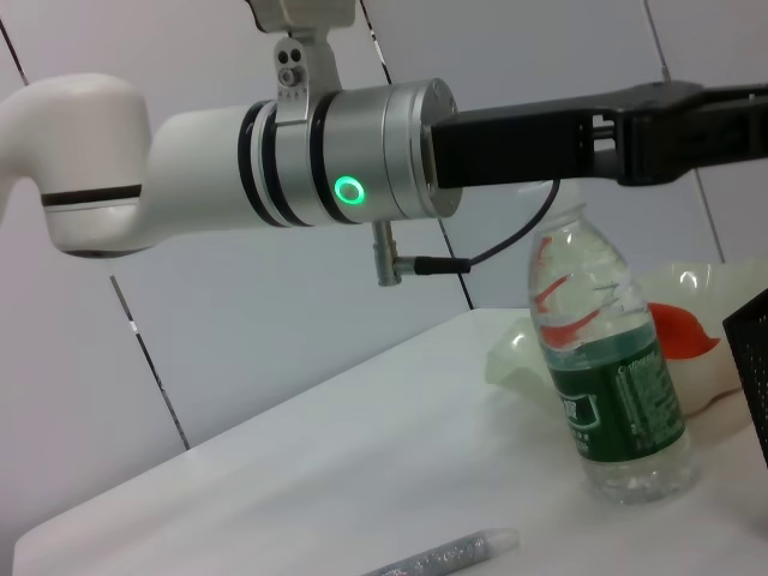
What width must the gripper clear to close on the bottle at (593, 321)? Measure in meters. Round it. 0.06 meters
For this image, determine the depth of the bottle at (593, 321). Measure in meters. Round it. 0.37 meters
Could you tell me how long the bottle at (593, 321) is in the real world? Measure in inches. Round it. 6 inches
